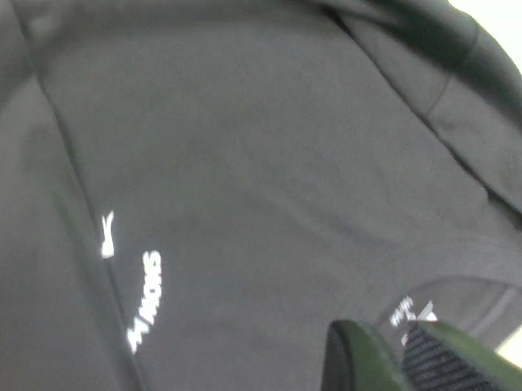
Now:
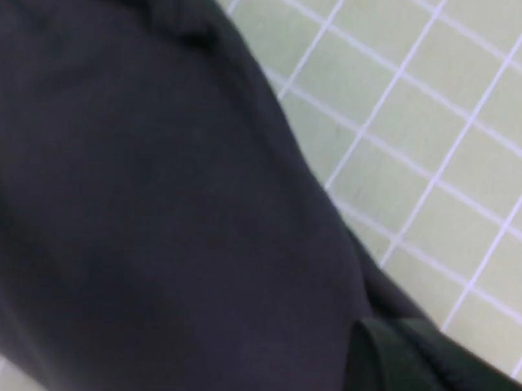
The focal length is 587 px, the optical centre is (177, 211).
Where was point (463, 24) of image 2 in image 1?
out of view
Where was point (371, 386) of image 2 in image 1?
on the gripper
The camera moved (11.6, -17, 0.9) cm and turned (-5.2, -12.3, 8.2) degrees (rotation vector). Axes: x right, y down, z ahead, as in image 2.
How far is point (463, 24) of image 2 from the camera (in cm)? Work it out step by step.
Same point in image 1: out of view, so can't triangulate
Depth by eye ≈ 32.9 cm
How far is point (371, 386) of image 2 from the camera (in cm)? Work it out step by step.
Same point in image 1: it moves with the camera, so can't triangulate
Depth by eye ≈ 9.0 cm
